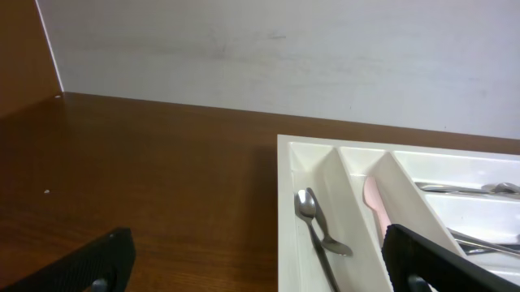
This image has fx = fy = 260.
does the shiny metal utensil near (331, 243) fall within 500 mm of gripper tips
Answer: Yes
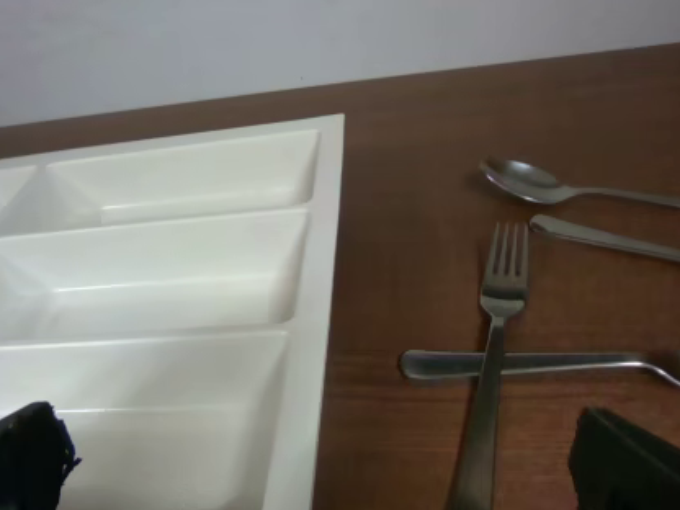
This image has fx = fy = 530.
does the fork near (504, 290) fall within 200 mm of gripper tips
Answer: No
